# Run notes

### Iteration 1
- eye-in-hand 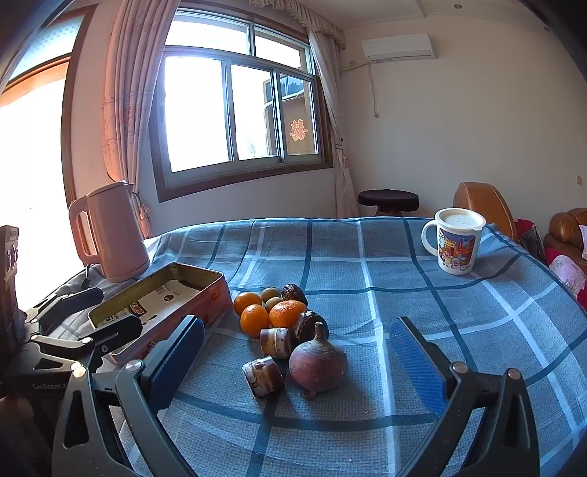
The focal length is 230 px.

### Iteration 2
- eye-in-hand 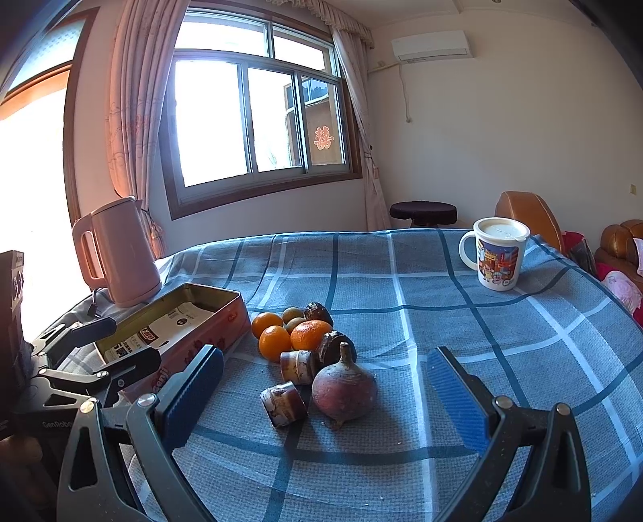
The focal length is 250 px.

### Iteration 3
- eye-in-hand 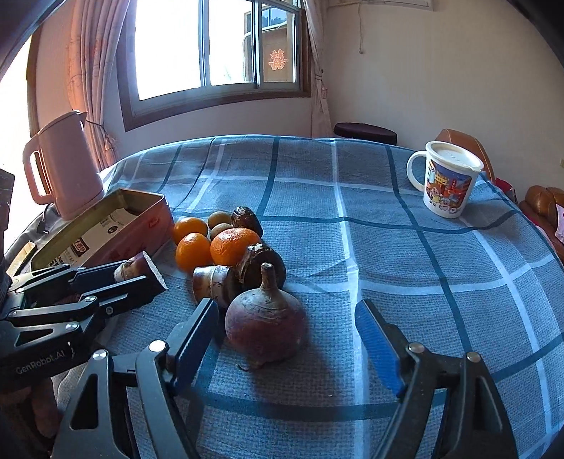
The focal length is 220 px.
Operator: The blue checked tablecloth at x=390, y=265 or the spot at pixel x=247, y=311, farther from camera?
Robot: the blue checked tablecloth at x=390, y=265
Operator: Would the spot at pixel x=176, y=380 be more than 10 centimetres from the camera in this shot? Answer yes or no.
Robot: no
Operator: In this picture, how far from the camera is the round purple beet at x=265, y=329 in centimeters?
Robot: 11.0 centimetres
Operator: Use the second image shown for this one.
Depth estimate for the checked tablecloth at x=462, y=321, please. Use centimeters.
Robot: 27.5 centimetres
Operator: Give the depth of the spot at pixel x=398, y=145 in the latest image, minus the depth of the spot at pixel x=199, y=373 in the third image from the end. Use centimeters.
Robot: 178.8 centimetres
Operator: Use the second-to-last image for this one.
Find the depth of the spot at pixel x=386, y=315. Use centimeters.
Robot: 31.4 centimetres
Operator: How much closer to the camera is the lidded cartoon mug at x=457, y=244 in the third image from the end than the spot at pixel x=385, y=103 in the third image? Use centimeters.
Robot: 153.5 centimetres
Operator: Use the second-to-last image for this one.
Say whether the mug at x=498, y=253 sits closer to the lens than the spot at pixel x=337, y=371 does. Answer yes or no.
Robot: no
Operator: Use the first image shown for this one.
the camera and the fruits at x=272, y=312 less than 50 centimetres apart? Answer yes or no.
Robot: yes
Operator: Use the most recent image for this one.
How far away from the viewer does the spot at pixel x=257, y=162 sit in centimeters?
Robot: 37.1 centimetres
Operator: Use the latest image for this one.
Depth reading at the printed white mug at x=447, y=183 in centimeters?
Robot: 23.7 centimetres
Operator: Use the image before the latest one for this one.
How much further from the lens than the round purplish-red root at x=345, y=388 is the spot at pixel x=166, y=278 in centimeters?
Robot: 34.9 centimetres
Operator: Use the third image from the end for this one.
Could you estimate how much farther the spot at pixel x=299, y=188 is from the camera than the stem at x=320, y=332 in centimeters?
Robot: 181.4 centimetres
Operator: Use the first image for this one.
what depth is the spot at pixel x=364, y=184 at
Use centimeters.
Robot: 245.6 centimetres
